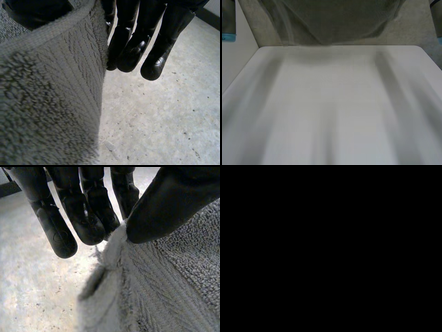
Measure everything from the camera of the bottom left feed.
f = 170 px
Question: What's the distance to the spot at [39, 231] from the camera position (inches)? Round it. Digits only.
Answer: 32

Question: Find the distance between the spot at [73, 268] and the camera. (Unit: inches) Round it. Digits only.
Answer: 26

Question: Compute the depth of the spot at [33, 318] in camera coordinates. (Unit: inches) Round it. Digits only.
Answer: 22

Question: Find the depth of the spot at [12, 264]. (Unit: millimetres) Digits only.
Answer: 718

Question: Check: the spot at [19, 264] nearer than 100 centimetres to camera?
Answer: Yes.

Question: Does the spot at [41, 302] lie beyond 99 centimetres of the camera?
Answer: No.

